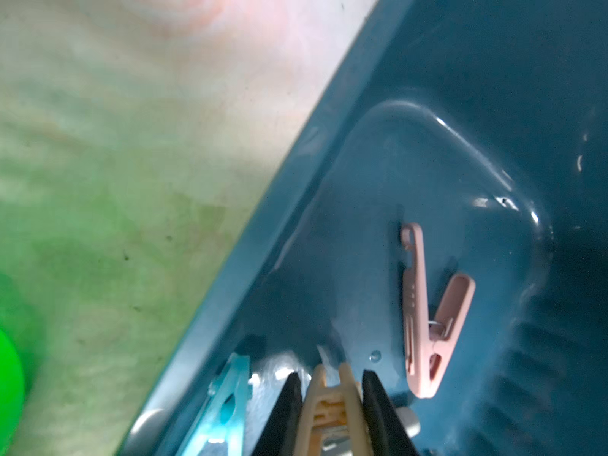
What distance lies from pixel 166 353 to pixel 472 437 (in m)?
0.162

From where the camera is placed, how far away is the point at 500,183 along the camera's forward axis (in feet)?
0.400

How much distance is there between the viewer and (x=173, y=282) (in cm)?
10.6

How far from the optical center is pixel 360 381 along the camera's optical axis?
4.74 inches

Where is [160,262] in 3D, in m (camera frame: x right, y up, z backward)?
(-0.055, -0.013, -0.105)

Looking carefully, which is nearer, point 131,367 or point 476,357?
point 131,367

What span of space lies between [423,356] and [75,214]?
5.94 inches

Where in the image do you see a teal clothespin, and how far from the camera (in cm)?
[225, 402], 10.1 cm

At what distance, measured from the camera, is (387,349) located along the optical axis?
0.122 metres

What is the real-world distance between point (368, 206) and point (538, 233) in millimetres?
101

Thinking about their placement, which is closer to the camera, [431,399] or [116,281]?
[116,281]

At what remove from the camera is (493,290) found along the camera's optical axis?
0.130 m

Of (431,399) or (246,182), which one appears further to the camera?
(431,399)

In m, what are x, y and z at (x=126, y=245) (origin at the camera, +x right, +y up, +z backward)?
(-0.066, -0.006, -0.102)

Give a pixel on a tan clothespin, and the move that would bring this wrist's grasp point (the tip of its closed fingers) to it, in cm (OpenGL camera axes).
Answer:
(330, 410), offset (0.0, -0.1, 1.4)

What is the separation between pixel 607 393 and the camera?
0.338 feet

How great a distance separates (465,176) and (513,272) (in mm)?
60

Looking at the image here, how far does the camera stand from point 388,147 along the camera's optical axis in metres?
0.112

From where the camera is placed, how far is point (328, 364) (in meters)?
0.117

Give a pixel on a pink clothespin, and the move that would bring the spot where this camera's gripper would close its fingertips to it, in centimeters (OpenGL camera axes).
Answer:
(417, 327), offset (4.4, 1.0, -2.1)
